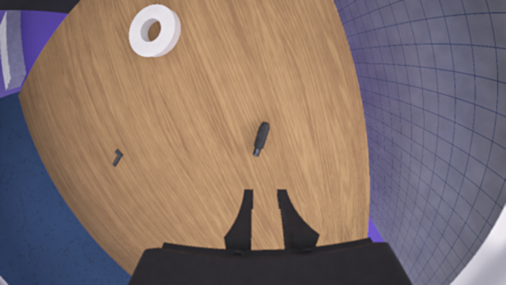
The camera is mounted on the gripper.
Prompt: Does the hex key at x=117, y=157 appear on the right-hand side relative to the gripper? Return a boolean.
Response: False

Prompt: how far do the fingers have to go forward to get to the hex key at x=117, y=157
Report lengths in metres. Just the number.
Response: 0.114

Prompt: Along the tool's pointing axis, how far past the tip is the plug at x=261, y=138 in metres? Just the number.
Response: 0.101

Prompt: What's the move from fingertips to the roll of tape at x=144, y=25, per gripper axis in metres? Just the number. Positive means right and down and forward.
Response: (-0.151, -0.165, 0.103)

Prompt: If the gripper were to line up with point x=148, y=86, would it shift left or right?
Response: left

